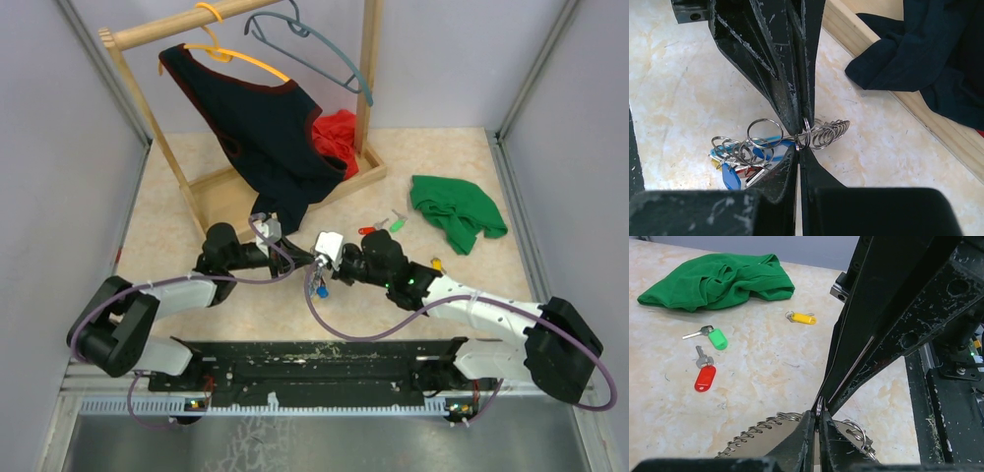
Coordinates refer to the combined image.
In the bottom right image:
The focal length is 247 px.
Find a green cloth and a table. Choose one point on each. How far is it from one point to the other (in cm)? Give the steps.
Green cloth: at (718, 279), depth ≈ 45.3 cm
Table: at (768, 367), depth ≈ 38.4 cm
Gap in the image plane ≈ 20.1 cm
Depth gap = 45.3 - 38.4 = 6.9 cm
Straight-line distance = sqrt(gap in the image plane^2 + depth gap^2) = sqrt(20.1^2 + 6.9^2) = 21.3 cm
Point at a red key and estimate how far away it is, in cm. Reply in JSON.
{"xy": [704, 376], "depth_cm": 35.8}
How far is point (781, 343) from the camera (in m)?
0.42
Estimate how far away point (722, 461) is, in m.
0.04
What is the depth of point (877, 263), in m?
0.11
